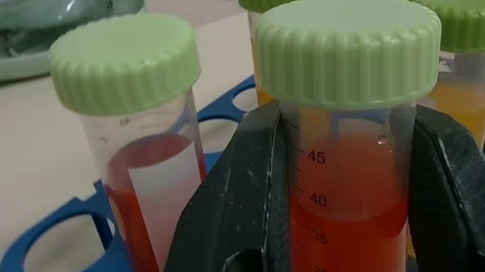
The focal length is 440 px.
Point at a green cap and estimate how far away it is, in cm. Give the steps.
Pixel: (119, 65)
Edges: (51, 77), (197, 52)
Apparent size = √((197 - 51)² + (77 - 52)²) = 148 px
Actual size ≈ 3.5 cm
Distance from the camera = focal length · actual size / apparent size = 440 · 3.5 / 148 = 10.4 cm
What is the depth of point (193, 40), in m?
0.12
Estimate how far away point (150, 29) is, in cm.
11.7
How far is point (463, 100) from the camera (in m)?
0.14
